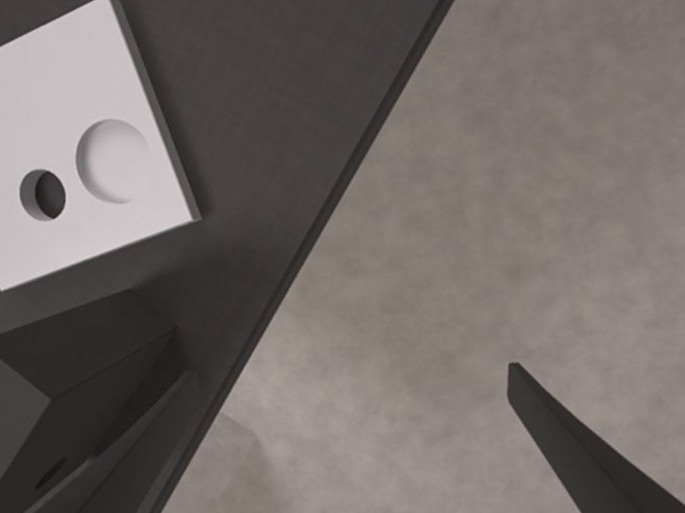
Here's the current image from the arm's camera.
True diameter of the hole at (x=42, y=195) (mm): 24 mm
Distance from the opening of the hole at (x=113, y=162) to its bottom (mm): 4 mm
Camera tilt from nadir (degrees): 13 degrees
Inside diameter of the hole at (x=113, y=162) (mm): 38 mm
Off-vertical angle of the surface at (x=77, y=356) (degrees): 0 degrees
